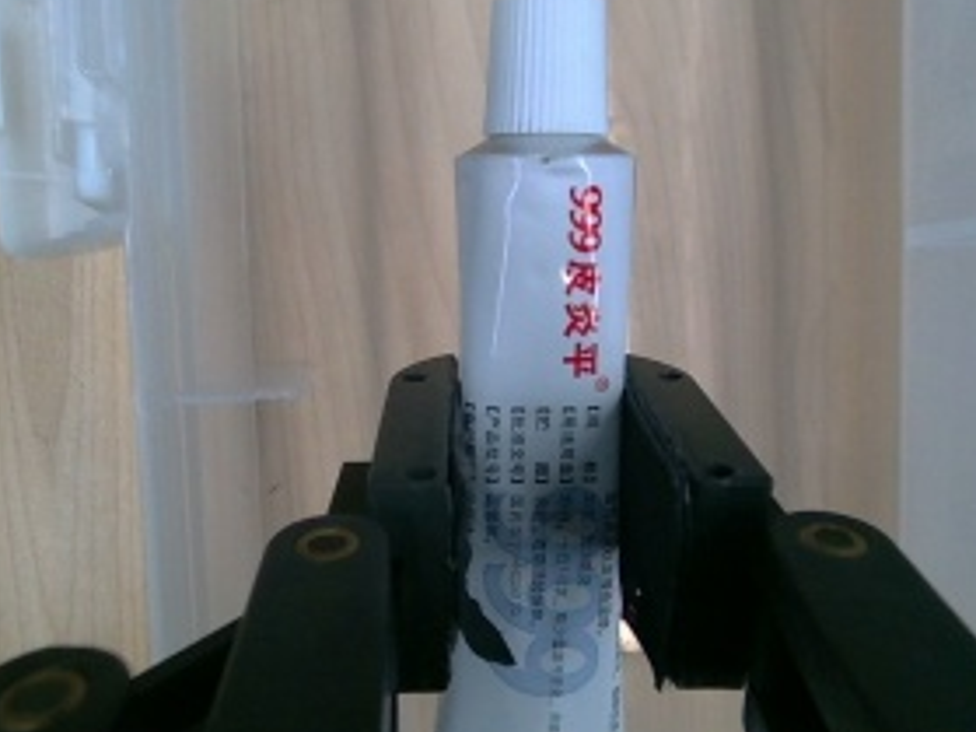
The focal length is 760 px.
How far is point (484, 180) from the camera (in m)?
0.089
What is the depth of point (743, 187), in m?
0.230
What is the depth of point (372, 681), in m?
0.056
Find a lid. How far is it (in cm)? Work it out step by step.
Pixel: (550, 57)
Opposite edges: (491, 59), (606, 59)
Apparent size = 606 - 491 = 115 px
Actual size: about 1.4 cm
Distance = focal length * actual size / apparent size = 760 * 1.4 / 115 = 9.3 cm
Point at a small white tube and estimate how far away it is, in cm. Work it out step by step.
Pixel: (543, 180)
Opposite edges: (464, 386), (622, 388)
Apparent size = sqrt((622 - 464)^2 + (388 - 386)^2) = 158 px
Actual size: about 1.9 cm
Distance = focal length * actual size / apparent size = 760 * 1.9 / 158 = 9.1 cm
